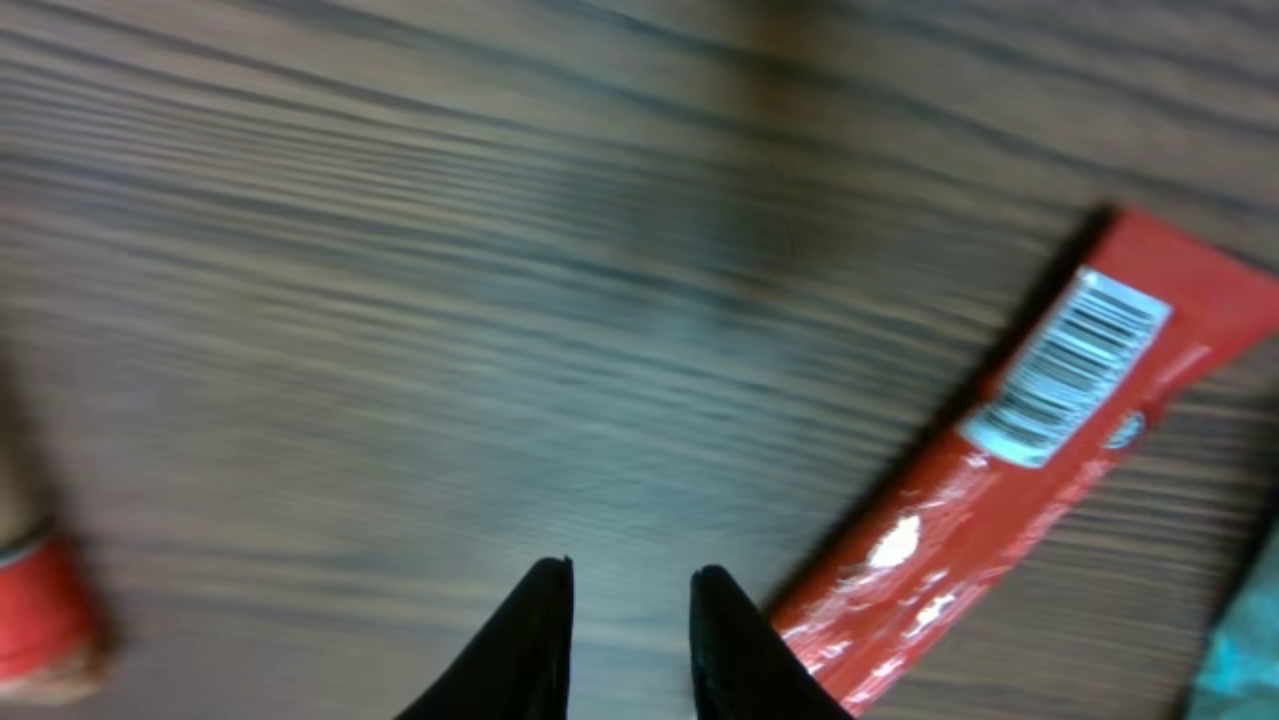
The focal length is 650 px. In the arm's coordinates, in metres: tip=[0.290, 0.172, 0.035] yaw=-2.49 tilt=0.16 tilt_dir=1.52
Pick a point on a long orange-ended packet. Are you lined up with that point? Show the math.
Long orange-ended packet: at (1166, 309)
Spot straight below the gripper: (656, 423)
Gap right in the image ≈ 0.078 m
Gap up in the image ≈ 0.035 m
Image right, in the arm's axes = (cos(yaw), sin(yaw)) = (cos(-2.49), sin(-2.49)) = (-0.795, -0.606)
Image up, in the arm's axes = (-sin(yaw), cos(yaw)) = (0.606, -0.795)
Move = gap right × image right + gap up × image up = 0.078 × (-0.795, -0.606) + 0.035 × (0.606, -0.795) = (-0.041, -0.075) m
New position = tip + move = (0.290, 0.172) + (-0.041, -0.075) = (0.249, 0.097) m
Length of the move = √((-0.041)² + (-0.075)²) = 0.085 m
Lined up (within 0.02 m)? 0.085 ≥ 0.02, so no
